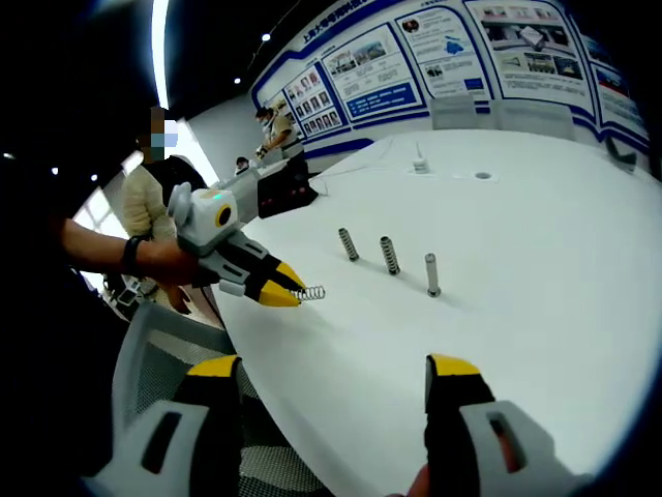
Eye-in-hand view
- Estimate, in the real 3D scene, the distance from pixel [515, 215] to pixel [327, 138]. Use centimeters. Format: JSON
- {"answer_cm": 339.1}
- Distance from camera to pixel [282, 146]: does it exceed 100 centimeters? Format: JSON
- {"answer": true}
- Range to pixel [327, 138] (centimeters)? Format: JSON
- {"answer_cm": 309.9}
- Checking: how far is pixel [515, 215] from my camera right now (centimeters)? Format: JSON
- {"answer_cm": 26.6}
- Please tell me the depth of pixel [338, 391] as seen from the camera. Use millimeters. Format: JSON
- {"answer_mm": 192}
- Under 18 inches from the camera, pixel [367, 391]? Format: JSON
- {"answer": true}
